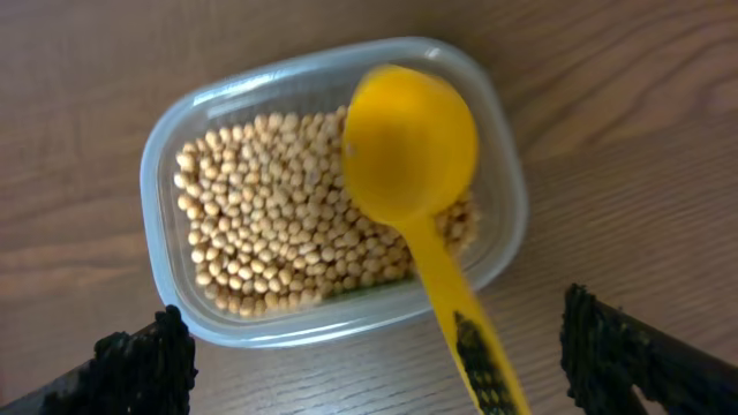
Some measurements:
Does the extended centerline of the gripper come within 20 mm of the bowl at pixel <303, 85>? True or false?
False

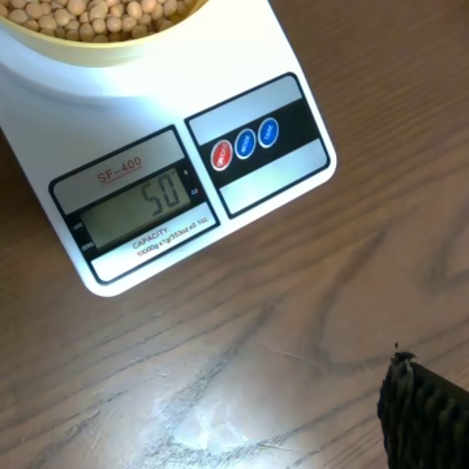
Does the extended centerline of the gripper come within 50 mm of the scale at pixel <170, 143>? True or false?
True

